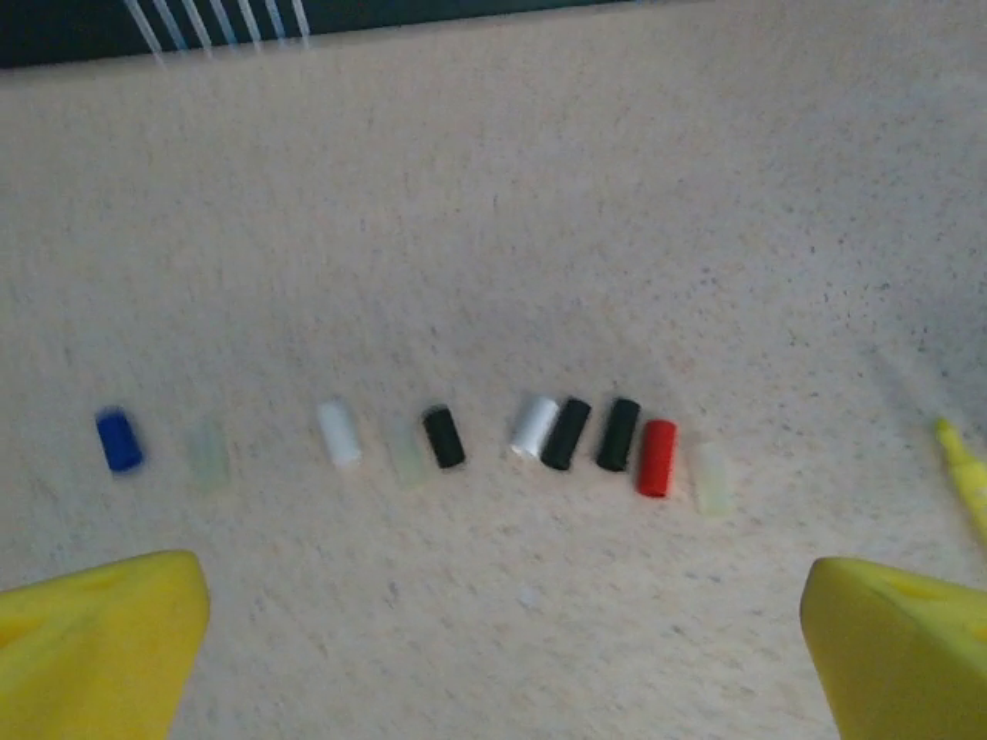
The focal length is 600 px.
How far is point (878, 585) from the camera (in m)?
0.078
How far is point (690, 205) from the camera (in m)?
0.388
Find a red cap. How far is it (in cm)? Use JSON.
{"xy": [657, 458], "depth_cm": 30.2}
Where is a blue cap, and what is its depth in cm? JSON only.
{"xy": [117, 440], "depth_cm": 30.9}
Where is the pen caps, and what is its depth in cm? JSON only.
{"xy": [565, 433], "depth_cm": 31.0}
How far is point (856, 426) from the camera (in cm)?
32.4
